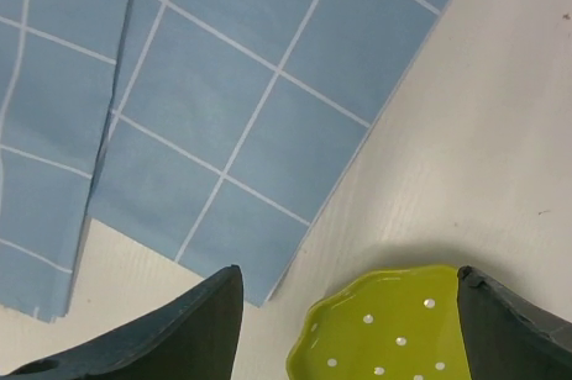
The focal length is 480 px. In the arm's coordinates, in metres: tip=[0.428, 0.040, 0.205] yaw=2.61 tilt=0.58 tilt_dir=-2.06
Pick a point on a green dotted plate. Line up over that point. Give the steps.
Green dotted plate: pixel (376, 362)
Where the gripper would land: (360, 157)
Error right in the picture ≈ 0.013 m
Error up in the picture ≈ -0.160 m
Picture right, in the arm's axes = (cos(yaw), sin(yaw)) = (cos(2.61), sin(2.61)) = (-0.862, 0.507)
Picture up, in the arm's axes = (-sin(yaw), cos(yaw)) = (-0.507, -0.862)
Move = error right × picture right + error up × picture up = 0.013 × (-0.862, 0.507) + (-0.160) × (-0.507, -0.862) = (0.070, 0.145) m
Target = tip + move = (0.428, 0.040) + (0.070, 0.145) = (0.498, 0.185) m
Distance to move = √(0.070² + 0.145²) = 0.161 m
Lined up before moving (within 0.02 m)? 0.161 ≥ 0.02, so no
